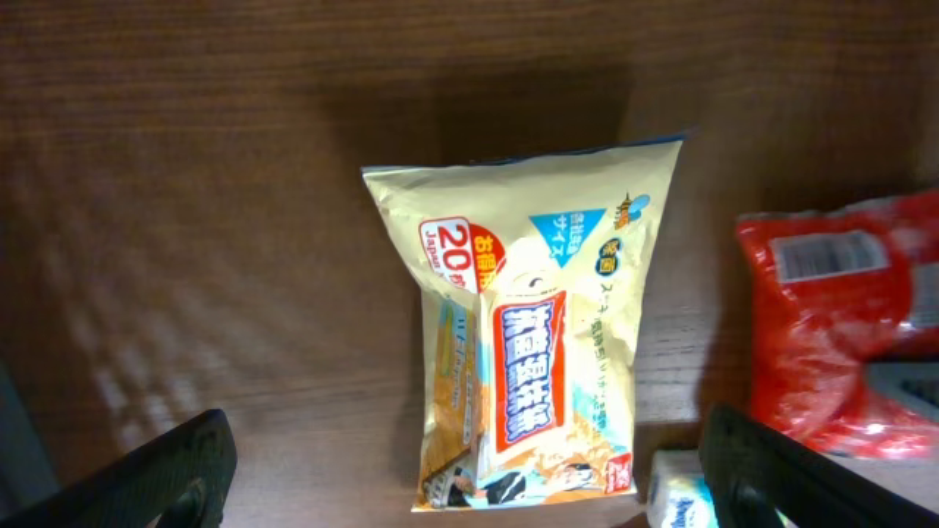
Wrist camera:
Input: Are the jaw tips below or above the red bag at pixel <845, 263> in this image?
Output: Below
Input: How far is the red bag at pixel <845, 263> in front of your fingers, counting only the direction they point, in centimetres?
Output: 12.5 cm
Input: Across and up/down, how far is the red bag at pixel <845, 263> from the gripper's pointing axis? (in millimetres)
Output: Right 173 mm; down 22 mm
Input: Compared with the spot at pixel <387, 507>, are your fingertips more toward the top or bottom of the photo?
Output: Top
